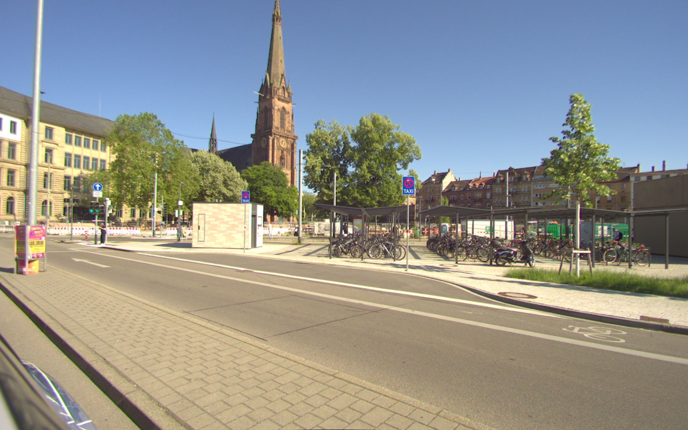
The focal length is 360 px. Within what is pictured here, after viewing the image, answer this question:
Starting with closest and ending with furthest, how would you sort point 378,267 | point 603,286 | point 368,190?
1. point 603,286
2. point 378,267
3. point 368,190

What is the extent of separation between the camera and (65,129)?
67937 mm

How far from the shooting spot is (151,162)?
2584 inches

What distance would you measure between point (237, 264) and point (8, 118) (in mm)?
71267

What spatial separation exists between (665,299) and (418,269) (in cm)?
708

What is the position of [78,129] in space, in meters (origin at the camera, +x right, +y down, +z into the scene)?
(-50.99, -15.95, 70.07)

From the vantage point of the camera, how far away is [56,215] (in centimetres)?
6637

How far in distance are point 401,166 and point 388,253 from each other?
149ft

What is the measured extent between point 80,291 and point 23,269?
12.6 feet

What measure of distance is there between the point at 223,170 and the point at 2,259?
6142cm

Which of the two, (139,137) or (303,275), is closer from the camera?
(303,275)

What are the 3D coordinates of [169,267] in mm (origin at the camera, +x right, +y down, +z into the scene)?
(-6119, 1892, 12903)

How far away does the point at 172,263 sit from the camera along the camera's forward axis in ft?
48.1

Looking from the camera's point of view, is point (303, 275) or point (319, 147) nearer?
point (303, 275)

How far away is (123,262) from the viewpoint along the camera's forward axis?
14.6 metres

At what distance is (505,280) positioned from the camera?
10.9 m

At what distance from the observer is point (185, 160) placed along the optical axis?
213ft

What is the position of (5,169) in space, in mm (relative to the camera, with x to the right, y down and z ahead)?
(-55710, -7185, 59763)

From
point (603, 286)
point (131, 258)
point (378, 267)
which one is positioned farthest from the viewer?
point (131, 258)

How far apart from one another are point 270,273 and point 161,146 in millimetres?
59406

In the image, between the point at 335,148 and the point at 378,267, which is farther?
the point at 335,148

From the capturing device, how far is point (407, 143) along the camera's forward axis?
60.1 m

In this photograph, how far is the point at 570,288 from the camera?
30.3ft
